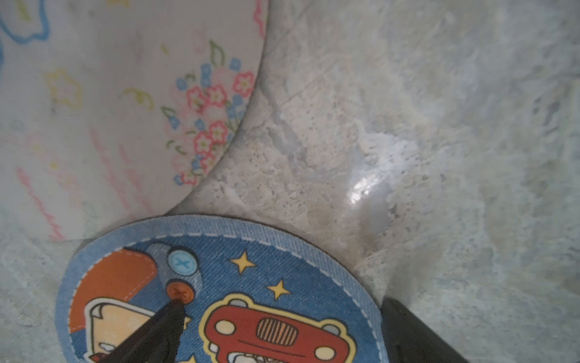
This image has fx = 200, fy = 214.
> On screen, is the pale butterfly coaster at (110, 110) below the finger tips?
no
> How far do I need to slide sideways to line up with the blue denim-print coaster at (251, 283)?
1.4 centimetres to the left
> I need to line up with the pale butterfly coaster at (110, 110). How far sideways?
6.0 centimetres to the left
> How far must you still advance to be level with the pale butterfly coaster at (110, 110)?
1.0 centimetres
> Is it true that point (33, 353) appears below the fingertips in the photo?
yes
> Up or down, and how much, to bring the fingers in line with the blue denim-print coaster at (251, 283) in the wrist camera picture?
1.8 centimetres up
